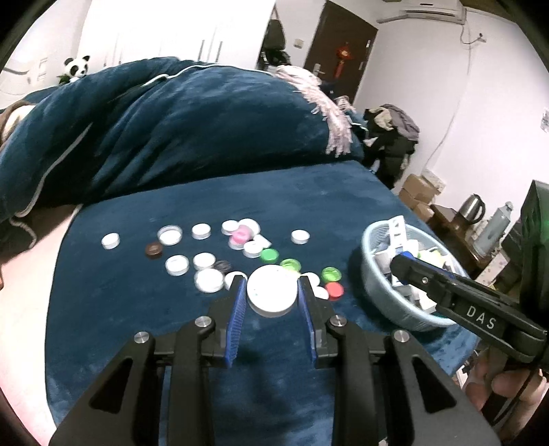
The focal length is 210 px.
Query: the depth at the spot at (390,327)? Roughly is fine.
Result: 0.28m
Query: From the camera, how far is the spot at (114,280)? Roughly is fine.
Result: 0.25m
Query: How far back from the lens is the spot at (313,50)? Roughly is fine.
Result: 1.68m
